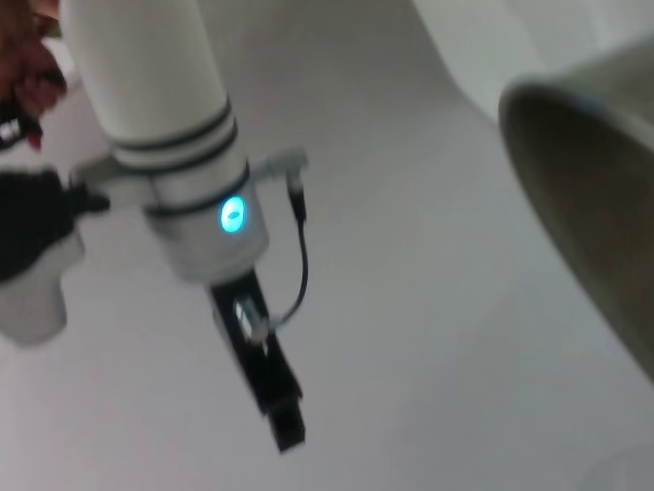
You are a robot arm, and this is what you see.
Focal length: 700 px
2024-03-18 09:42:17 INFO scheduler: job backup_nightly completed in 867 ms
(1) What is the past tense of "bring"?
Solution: Brought
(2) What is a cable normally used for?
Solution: Carrying power or signals
(3) Determine whether the spot at (433, 358) is positioned at a distance of less than 100 centimetres from the camera.
Solution: yes
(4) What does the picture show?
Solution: A blurry view of a white, tube-shaped device with dark rings, a glowing blue light and a black end piece, against a pale background with a large curved object at the right.
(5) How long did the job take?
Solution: 867 ms
(6) I want to know how far the spot at (416, 143) is from the camera. In cm, please. A rough figure will do. Reply in plain English.
Solution: Looks like 75 centimetres.
(7) Estimate the distance that separates the spot at (318, 54) and the spot at (435, 94). In cm, please. A rough figure will do. Reply in plain English.
Solution: Somewhere around 14 centimetres.
(8) Distance between the spot at (365, 179) and the spot at (433, 358) please
In cm, please. A rough figure will do. Reply in plain English.
Solution: ~20 centimetres
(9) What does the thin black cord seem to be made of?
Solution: It looks like a wire with a rubber or plastic coating.
